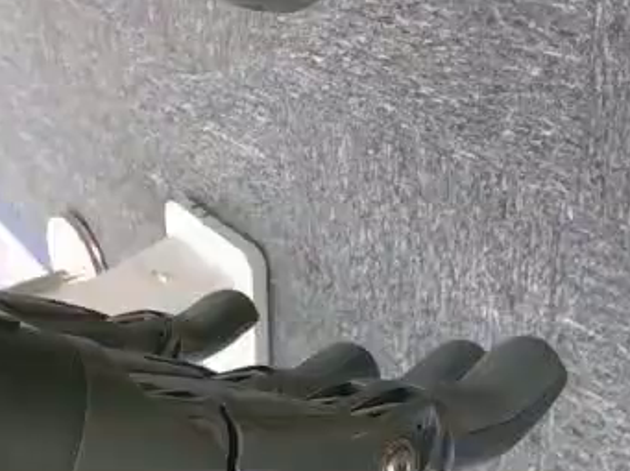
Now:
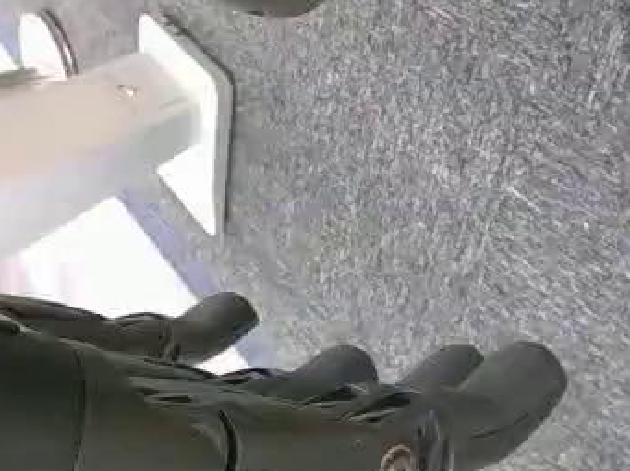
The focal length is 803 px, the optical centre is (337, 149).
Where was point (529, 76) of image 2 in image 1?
[564, 202]
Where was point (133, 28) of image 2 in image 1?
[160, 215]
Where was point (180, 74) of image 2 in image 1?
[211, 254]
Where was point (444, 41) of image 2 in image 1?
[472, 181]
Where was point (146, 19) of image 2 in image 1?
[172, 205]
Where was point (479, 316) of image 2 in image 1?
[557, 464]
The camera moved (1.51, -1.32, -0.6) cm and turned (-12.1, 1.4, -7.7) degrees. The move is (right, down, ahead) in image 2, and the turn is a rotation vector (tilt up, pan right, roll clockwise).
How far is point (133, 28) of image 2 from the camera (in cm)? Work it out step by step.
Same point in image 1: (160, 215)
Lens distortion: small
Without the rotation = (160, 215) rotated by (12.1, -1.4, 7.7) degrees = (142, 19)
Shift in x = 142 − 133 = 9 px, too small to triangulate
Depth ≈ 150.4 cm
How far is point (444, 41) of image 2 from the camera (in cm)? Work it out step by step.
Same point in image 1: (472, 181)
Lens distortion: small
Without the rotation = (472, 181) rotated by (12.1, -1.4, 7.7) degrees = (459, 28)
Shift in x = 459 − 444 = 15 px
Pixels from centre = 459 − 337 = 122 px
Depth = (focal length × move right − pixels from centre × move ahead) / shift = (803 × 1.51 − 122 × (-0.6)) / 15 = (1212.53 − (-73.2)) / 15 = 1285.73 / 15 = 85.7 cm
